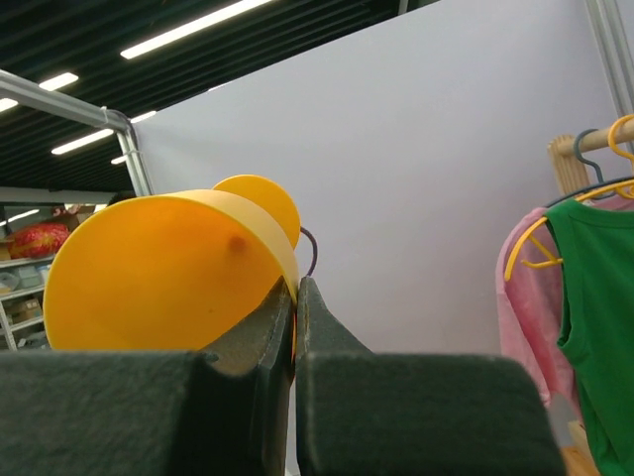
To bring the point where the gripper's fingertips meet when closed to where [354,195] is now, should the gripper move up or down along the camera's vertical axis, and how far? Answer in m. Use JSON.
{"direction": "up", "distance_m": 0.106}

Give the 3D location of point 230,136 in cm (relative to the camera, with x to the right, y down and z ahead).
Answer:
(-19.0, -22.5, 87.4)

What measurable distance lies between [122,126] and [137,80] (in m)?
2.398

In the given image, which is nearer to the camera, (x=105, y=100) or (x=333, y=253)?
(x=333, y=253)

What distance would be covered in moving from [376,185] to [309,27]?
2.633 m

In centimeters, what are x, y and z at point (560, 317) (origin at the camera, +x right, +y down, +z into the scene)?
(37.8, 12.6, 58.5)

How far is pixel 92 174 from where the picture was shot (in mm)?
4517

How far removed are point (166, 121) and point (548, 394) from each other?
921mm

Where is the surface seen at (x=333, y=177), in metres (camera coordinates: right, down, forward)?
(0.042, -0.128, 0.845)

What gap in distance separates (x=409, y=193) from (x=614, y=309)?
0.412 meters

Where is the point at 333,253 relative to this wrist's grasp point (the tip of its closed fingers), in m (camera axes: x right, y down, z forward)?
(0.049, 0.020, 0.708)

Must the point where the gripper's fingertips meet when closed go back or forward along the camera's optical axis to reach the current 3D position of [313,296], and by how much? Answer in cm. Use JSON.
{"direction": "back", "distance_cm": 2.9}

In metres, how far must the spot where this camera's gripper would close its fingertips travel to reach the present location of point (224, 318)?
0.043

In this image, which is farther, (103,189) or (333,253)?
(103,189)

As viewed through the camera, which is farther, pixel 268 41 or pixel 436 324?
pixel 268 41

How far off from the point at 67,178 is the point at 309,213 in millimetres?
4587

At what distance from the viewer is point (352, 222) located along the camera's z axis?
33.29 inches

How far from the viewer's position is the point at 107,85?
284.3cm

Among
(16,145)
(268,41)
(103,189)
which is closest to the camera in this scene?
(268,41)

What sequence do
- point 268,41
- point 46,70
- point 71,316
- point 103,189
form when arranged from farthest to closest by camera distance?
1. point 103,189
2. point 268,41
3. point 46,70
4. point 71,316

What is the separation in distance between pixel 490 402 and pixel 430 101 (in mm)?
854

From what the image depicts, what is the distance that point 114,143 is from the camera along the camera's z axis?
405.3 cm

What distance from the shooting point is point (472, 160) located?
0.796 m

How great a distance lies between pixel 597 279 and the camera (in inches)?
20.43

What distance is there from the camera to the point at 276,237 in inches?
5.32

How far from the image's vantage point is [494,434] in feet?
0.097

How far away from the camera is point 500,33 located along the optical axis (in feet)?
2.522
